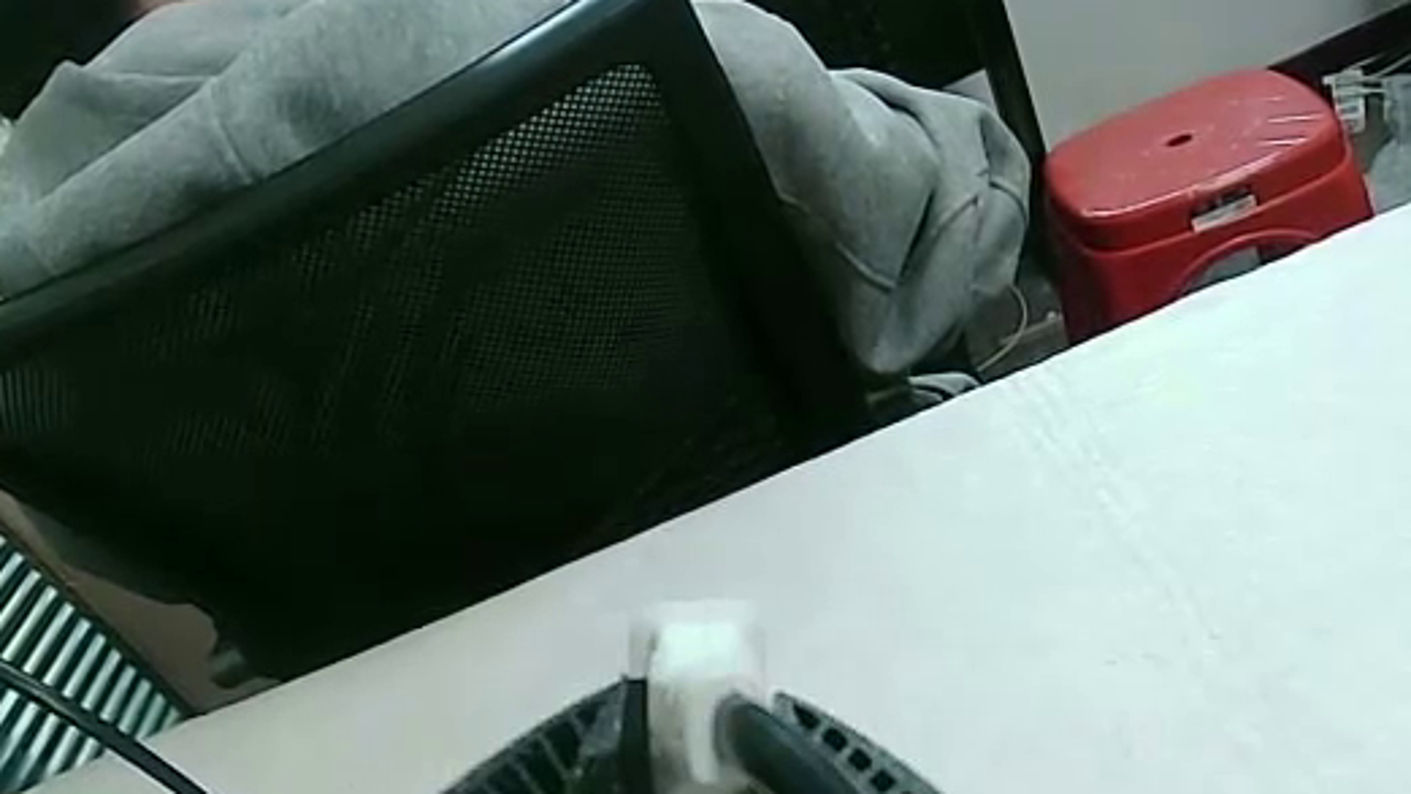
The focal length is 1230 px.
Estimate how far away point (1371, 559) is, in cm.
33.1
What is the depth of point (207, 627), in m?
0.807
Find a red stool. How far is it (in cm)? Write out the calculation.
Location: (1201, 163)
Endpoints: (1051, 248), (1342, 124)
Size in the image = sqrt((1342 - 1051)^2 + (248 - 124)^2) = 316 px
Physical size ≈ 23.1 cm
Distance = focal length * physical size / size in the image = 1230 * 23.1 / 316 = 89.9 cm
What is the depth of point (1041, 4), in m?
1.334
